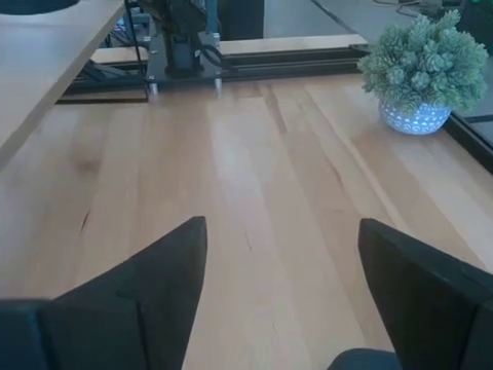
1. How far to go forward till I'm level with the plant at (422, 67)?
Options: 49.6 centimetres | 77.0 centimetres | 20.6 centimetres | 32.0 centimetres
32.0 centimetres
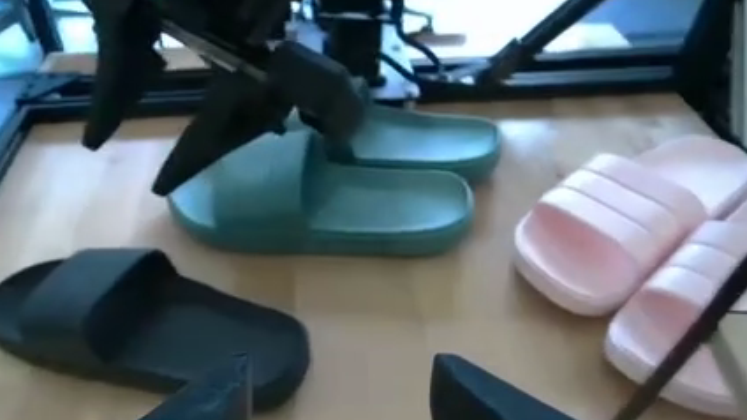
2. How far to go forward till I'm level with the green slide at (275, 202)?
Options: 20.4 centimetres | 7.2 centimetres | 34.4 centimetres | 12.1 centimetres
34.4 centimetres
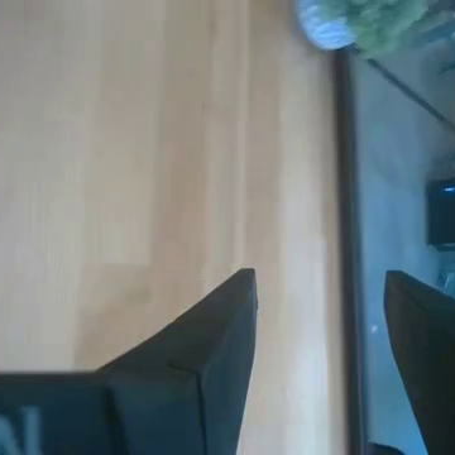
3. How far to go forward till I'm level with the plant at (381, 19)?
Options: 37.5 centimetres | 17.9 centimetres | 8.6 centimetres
37.5 centimetres
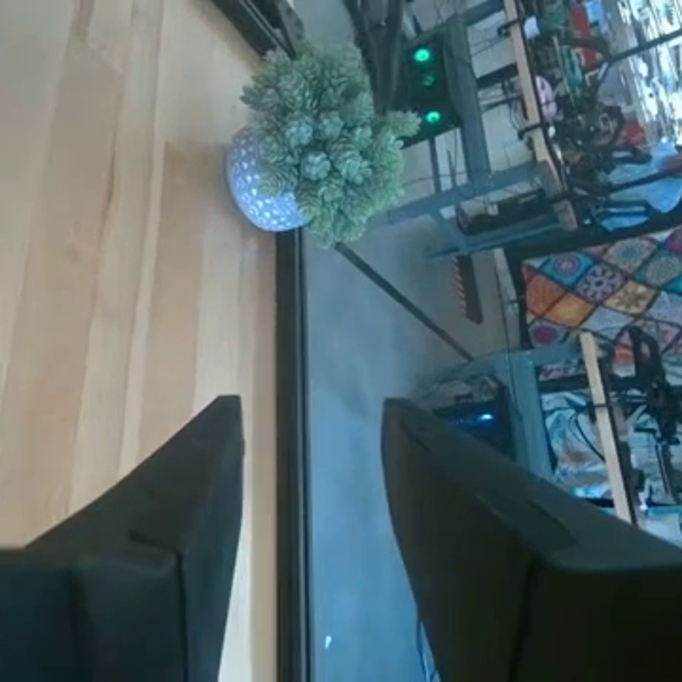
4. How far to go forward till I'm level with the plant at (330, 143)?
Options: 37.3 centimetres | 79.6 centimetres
37.3 centimetres
